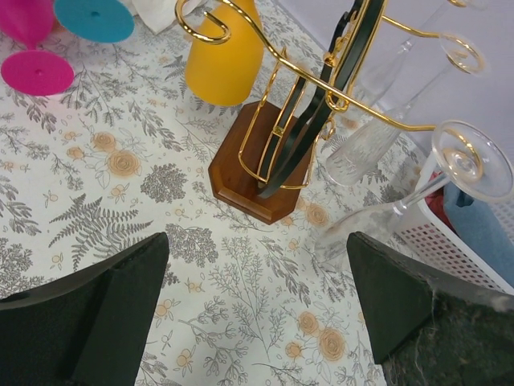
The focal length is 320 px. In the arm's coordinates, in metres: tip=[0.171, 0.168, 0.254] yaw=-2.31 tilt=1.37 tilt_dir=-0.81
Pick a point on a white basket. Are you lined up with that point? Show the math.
White basket: at (439, 248)
Going straight down, the gripper lands at: (184, 310)
Offset right in the picture ≈ 0.360 m
Offset up in the picture ≈ 0.097 m
Picture right, in the arm's axes = (cos(yaw), sin(yaw)) = (cos(-2.31), sin(-2.31)) = (-0.674, -0.739)
Picture up, in the arm's axes = (-sin(yaw), cos(yaw)) = (0.739, -0.674)
Move = offset right * picture right + offset up * picture up = 0.360 * (-0.674, -0.739) + 0.097 * (0.739, -0.674) = (-0.171, -0.331) m
Target = tip + move = (0.171, 0.168) + (-0.171, -0.331) = (0.000, -0.163) m
Length of the move = sqrt((-0.171)^2 + (-0.331)^2) = 0.373 m
Lined up (within 0.02 m)? 0.373 >= 0.02, so no
